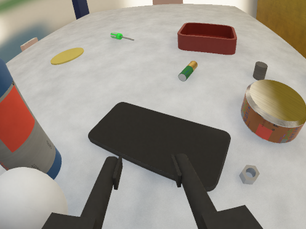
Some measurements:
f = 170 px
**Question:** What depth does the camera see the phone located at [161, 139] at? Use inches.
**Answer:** 6.9 in.

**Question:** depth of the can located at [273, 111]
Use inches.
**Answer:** 5.9 in.

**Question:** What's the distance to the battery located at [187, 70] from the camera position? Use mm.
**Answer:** 262 mm.

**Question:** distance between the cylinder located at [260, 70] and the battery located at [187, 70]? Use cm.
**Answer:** 12.1 cm.

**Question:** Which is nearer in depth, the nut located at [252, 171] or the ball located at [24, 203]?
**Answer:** The ball.

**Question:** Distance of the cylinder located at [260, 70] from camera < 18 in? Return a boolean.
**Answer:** True

